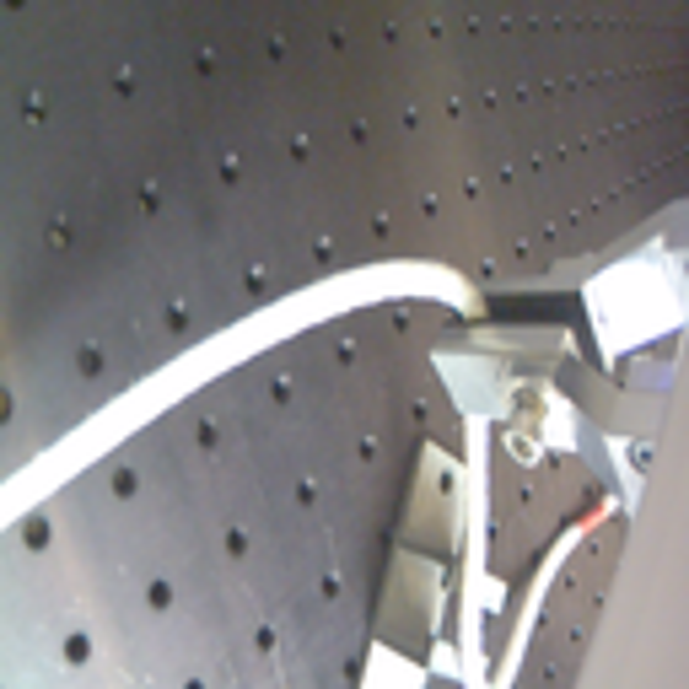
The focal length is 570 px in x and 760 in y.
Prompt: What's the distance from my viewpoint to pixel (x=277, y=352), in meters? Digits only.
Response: 0.16

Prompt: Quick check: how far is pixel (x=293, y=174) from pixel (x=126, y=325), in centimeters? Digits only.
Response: 6

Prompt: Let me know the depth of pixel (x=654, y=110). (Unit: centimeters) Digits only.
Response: 34

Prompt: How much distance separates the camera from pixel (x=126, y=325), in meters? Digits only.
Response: 0.14

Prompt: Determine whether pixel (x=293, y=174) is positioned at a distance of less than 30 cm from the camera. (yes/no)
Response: yes

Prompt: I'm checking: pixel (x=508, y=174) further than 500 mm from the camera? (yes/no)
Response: no

